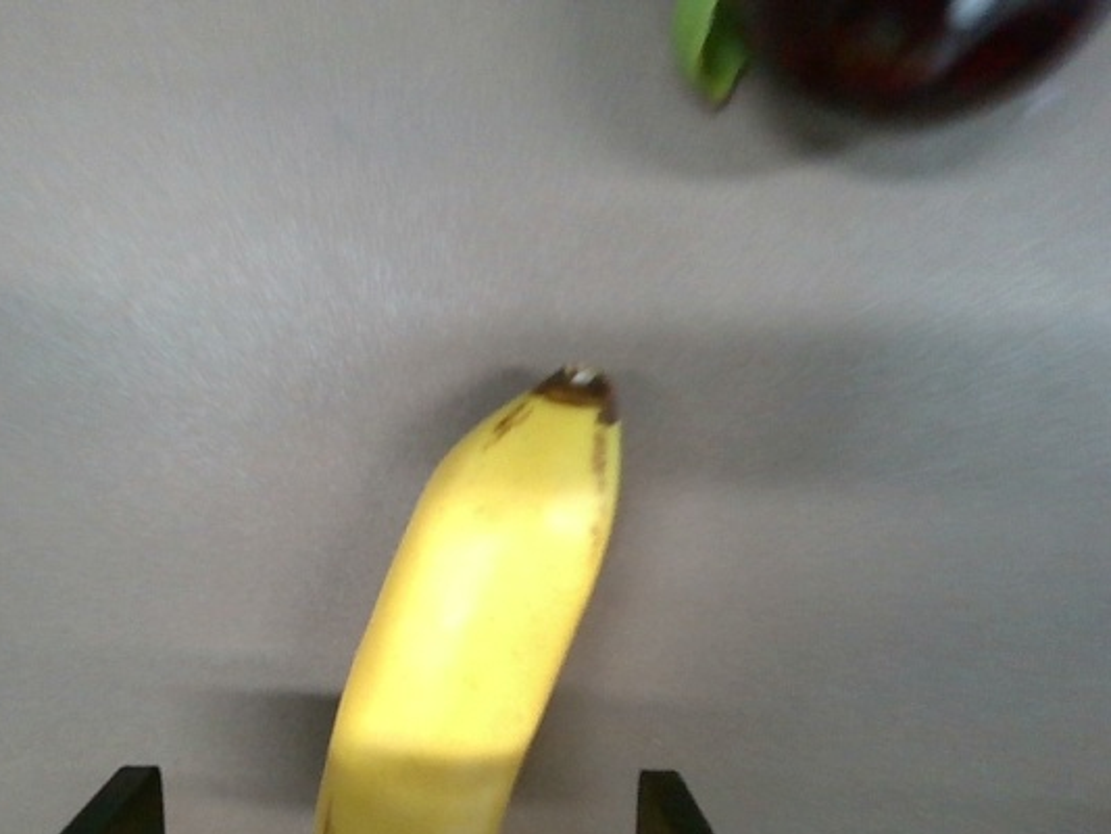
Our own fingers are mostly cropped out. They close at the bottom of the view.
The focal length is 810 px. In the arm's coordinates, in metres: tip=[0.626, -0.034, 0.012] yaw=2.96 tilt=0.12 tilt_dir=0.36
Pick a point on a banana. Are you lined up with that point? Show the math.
Banana: at (497, 563)
Going straight down, the gripper lands at: (399, 814)
Gap right in the picture ≈ 0.021 m
Gap up in the picture ≈ 0.057 m
Picture right, in the arm's axes = (cos(yaw), sin(yaw)) = (cos(2.96), sin(2.96)) = (-0.984, 0.181)
Picture up, in the arm's axes = (-sin(yaw), cos(yaw)) = (-0.181, -0.984)
Move = gap right × picture right + gap up × picture up = 0.021 × (-0.984, 0.181) + 0.057 × (-0.181, -0.984) = (-0.031, -0.052) m
Target = tip + move = (0.626, -0.034) + (-0.031, -0.052) = (0.595, -0.086) m
Distance to move = √((-0.031)² + (-0.052)²) = 0.061 m
Lined up (within 0.02 m)? 0.061 ≥ 0.02, so no
